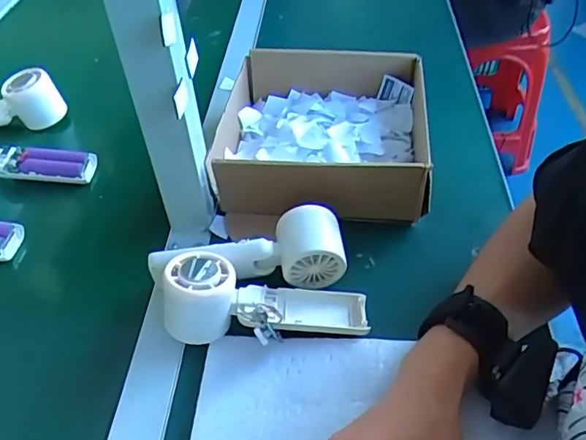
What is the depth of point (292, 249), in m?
0.449
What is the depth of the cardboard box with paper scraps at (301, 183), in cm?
57.9
